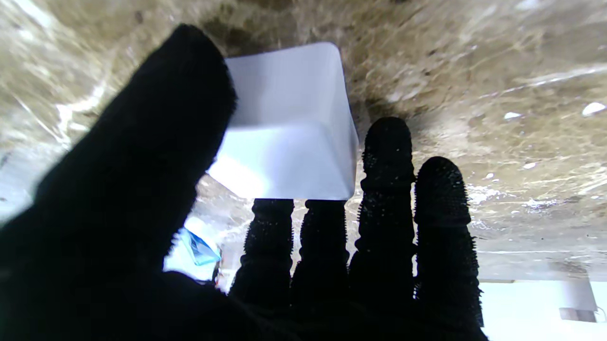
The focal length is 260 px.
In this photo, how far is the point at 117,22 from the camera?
0.266ft

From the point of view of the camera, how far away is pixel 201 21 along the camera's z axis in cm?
7.7

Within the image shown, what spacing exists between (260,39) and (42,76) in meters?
0.10

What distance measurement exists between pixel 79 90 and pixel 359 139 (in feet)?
0.43

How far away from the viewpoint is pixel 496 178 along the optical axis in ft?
0.47

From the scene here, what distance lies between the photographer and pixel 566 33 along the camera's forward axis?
0.07 meters

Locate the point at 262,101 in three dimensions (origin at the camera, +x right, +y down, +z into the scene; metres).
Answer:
(-0.014, -0.022, 0.079)

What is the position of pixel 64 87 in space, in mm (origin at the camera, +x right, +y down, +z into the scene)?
(-108, -39, 113)

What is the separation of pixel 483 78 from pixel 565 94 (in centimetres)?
3.0

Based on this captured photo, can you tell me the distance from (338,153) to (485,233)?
21.1cm

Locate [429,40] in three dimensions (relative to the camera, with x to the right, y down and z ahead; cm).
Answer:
(3.6, -4.0, 7.6)

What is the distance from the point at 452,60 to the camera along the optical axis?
82 mm

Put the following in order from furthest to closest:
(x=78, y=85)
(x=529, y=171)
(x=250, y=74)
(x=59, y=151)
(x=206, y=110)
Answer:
(x=59, y=151)
(x=529, y=171)
(x=78, y=85)
(x=250, y=74)
(x=206, y=110)

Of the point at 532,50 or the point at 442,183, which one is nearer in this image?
the point at 532,50

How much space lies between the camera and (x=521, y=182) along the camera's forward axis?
0.465 ft

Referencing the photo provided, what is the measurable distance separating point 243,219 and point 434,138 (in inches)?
8.50

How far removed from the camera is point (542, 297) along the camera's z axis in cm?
47.7

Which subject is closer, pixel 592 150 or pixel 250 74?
pixel 250 74

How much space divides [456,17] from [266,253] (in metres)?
0.11

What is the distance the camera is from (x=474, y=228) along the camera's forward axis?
0.726 ft

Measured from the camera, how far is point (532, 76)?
0.08 metres

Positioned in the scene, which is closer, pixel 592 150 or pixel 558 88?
pixel 558 88

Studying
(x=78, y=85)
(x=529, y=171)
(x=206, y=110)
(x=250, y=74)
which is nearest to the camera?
(x=206, y=110)
